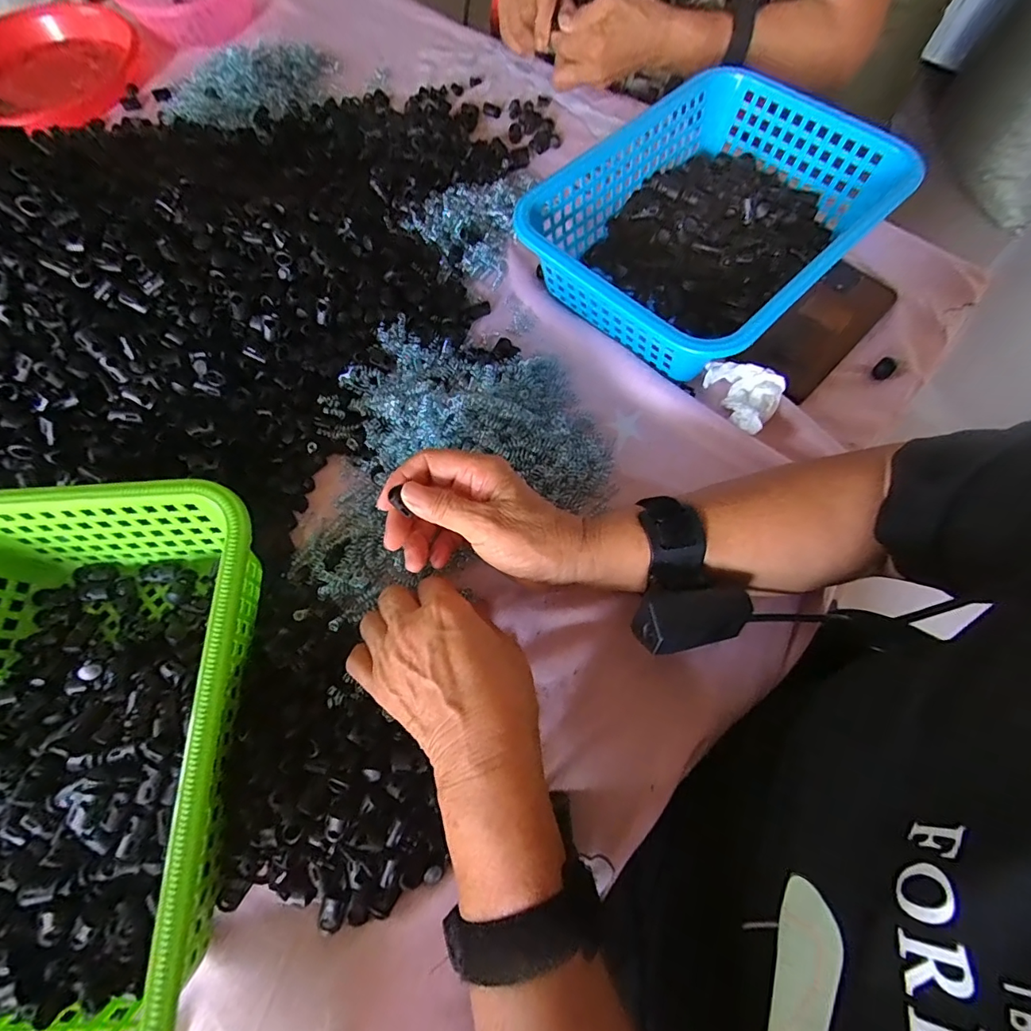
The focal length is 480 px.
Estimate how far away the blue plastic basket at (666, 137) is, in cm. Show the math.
Edge pixels: (585, 319), (818, 100)
Actual size ≈ 28.0 cm
Size in pixels = √((818 - 585)² + (319 - 100)²) = 320 px
Depth = focal length × actual size / size in pixels = 480 × 28.0 / 320 = 42.0 cm
